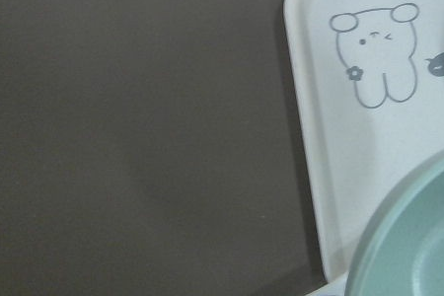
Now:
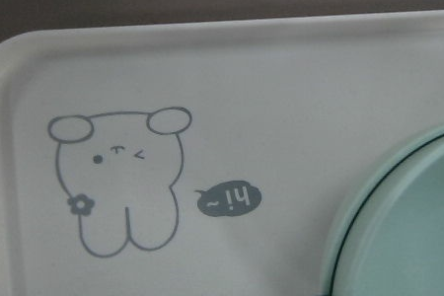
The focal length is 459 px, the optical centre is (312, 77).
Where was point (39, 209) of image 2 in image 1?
[330, 77]
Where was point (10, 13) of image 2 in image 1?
out of view
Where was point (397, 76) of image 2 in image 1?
out of view
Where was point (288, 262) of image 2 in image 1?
out of view
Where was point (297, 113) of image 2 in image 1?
out of view
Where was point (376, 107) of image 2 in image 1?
out of view
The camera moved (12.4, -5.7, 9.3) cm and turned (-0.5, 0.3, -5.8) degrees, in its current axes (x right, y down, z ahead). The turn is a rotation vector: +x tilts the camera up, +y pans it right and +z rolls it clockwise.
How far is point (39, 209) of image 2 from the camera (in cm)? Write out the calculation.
Match in image 1: (330, 77)
Lens distortion: small
Without the rotation = (330, 77) rotated by (0.5, -0.3, 5.8) degrees = (328, 75)
Disparity in x = 328 - 39 = 289 px
Pixels from centre = 328 - 312 = 16 px
Depth = (focal length * move right - pixels from centre * move ahead) / disparity = (459 * 12.4 - 16 * 9.3) / 289 = (5691.6 - 148.8) / 289 = 5542.8 / 289 = 19.2 cm
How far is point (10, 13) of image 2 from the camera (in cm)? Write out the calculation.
Match in image 1: out of view, so can't triangulate
Estimated depth ≈ 19.2 cm
